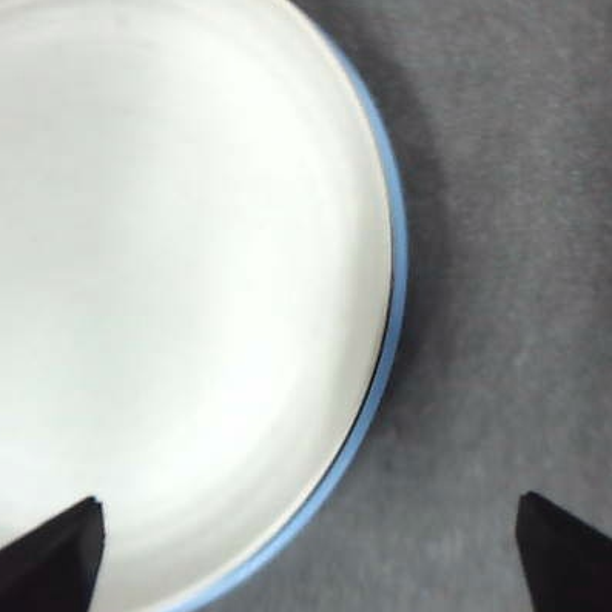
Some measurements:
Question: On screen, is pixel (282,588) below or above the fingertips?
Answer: Below.

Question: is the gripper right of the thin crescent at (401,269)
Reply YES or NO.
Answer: NO.

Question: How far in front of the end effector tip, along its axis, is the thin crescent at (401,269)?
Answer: 0.07 meters.

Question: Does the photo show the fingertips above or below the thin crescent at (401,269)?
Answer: Below.

